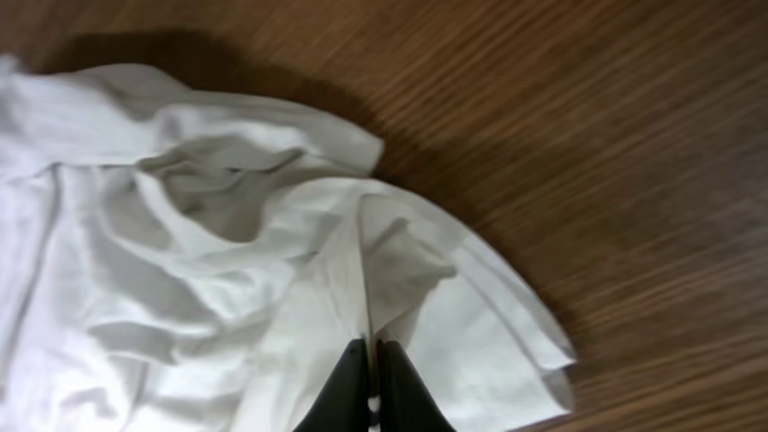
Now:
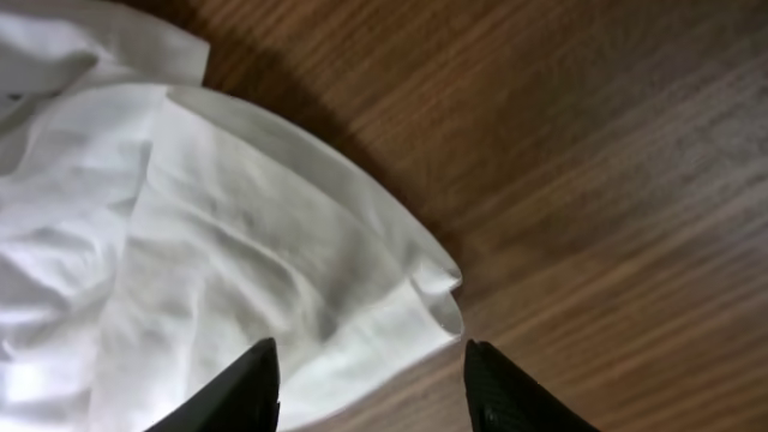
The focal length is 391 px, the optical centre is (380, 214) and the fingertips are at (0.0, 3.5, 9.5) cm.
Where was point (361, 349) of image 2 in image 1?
[473, 406]
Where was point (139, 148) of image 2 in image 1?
[321, 217]
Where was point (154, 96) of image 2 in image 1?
[349, 187]
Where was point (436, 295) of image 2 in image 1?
[551, 371]
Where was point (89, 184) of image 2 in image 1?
[278, 243]
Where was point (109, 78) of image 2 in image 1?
[313, 167]
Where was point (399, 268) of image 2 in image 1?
[520, 346]
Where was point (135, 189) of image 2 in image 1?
[310, 247]
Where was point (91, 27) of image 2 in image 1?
[308, 131]
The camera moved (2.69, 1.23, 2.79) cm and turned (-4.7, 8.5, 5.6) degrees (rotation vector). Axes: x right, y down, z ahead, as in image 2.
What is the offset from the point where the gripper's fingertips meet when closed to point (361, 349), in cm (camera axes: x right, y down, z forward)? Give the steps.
Match in image 1: (473, 406)
Lens distortion: small
Without the rotation = (473, 406) rotated by (4.7, -8.5, -5.6) degrees = (427, 357)
Parallax in x = 427 - 361 = 66 px
Pixels from centre = 427 - 380 = 47 px
Depth = (focal length × move right - pixels from centre × move ahead) / parallax = (391 × 2.69 - 47 × 2.79) / 66 = (1051.79 - 131.13) / 66 = 920.66 / 66 = 13.9 cm
Right of the camera = (x - centre x) × depth / focal length = (361 - 380) × 13.9 / 391 = -0.7 cm
Down from the camera = (y - centre y) × depth / focal length = (349 - 214) × 13.9 / 391 = 4.8 cm
Offset = (right, down, depth) - fingertips = (-0.7, 4.8, 13.9) - (0.0, 3.5, 9.5) = (-0.7, 1.3, 4.4) cm
If I closed now, would that point be between the fingertips? no
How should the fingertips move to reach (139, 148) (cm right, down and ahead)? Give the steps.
Match in image 1: (321, 217)
Lens distortion: small
Without the rotation = (321, 217) rotated by (4.7, -8.5, -5.6) degrees = (259, 193)
Parallax in x = 259 - 139 = 120 px
Pixels from centre = 259 - 380 = -121 px
Depth = (focal length × move right - pixels from centre × move ahead) / parallax = (391 × 2.69 - (-121) × 2.79) / 120 = (1051.79 - (-337.59)) / 120 = 1389.38 / 120 = 11.6 cm
Right of the camera = (x - centre x) × depth / focal length = (139 - 380) × 11.6 / 391 = -7.1 cm
Down from the camera = (y - centre y) × depth / focal length = (148 - 214) × 11.6 / 391 = -2.0 cm
Offset = (right, down, depth) - fingertips = (-7.1, -2.0, 11.6) - (0.0, 3.5, 9.5) = (-7.1, -5.5, 2.1) cm
If I closed now, would that point be between the fingertips? no
